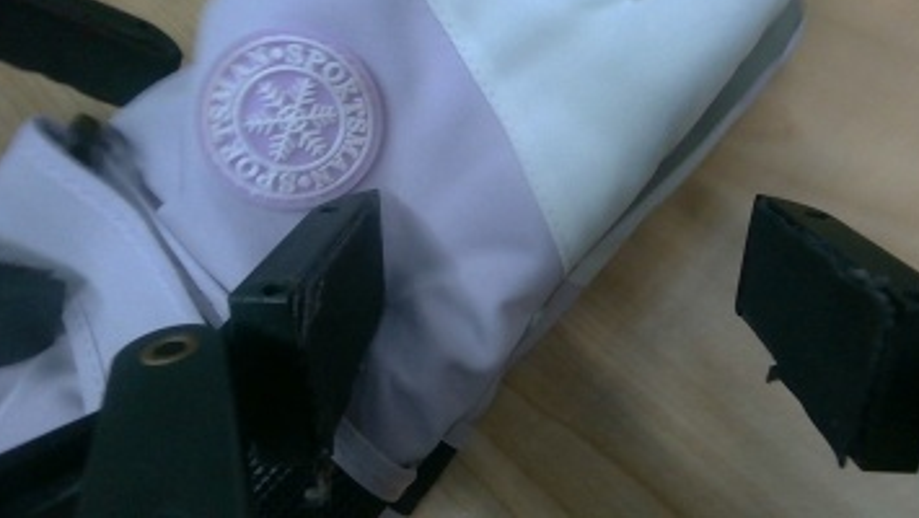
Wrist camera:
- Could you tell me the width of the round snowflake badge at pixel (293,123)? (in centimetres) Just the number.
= 3.2
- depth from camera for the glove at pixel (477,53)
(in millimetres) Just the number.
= 112
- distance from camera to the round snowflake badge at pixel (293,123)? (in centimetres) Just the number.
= 10.9
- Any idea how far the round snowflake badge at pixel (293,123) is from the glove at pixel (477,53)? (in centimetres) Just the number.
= 3.8
